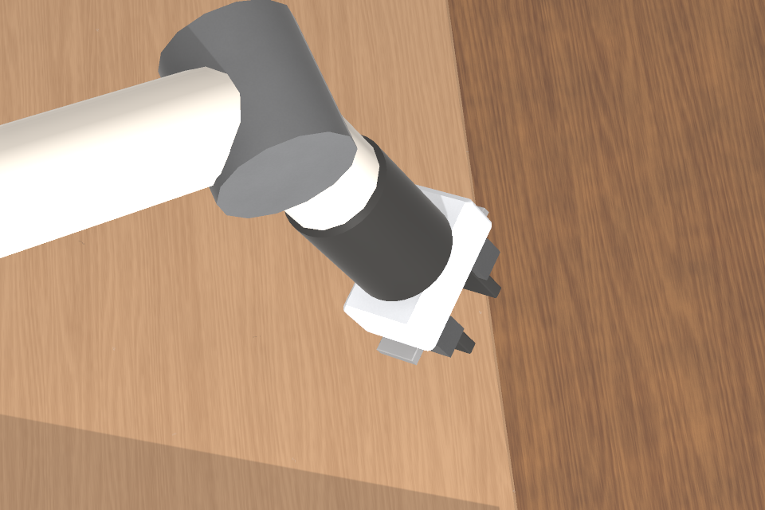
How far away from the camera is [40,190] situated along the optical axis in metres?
0.746

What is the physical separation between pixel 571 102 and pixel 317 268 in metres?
0.821

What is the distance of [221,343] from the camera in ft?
4.341

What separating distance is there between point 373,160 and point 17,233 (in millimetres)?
196

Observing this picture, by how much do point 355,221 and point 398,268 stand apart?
1.84 inches

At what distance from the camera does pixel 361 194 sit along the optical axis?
0.874 metres

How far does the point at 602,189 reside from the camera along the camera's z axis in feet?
6.767

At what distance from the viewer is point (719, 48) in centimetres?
213.2

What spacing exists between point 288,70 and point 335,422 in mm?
521

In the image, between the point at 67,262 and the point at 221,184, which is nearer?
the point at 221,184

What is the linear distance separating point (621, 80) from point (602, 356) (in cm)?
32.8

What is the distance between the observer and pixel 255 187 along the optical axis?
823mm

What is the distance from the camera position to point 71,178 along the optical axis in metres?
0.754

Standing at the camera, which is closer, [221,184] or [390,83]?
[221,184]

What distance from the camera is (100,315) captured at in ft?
4.371

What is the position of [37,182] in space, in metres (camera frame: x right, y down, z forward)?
(-0.134, -0.028, 0.745)

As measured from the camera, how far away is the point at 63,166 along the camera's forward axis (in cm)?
75.2

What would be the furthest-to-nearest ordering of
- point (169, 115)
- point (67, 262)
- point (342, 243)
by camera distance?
1. point (67, 262)
2. point (342, 243)
3. point (169, 115)

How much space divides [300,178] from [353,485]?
48.6 cm

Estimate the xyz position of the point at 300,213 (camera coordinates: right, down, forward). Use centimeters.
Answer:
(-3.7, -1.9, 87.3)

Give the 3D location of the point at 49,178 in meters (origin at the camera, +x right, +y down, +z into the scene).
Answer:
(-0.131, -0.030, 0.748)

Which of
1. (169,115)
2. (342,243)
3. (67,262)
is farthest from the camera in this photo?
(67,262)

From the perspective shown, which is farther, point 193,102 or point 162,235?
point 162,235
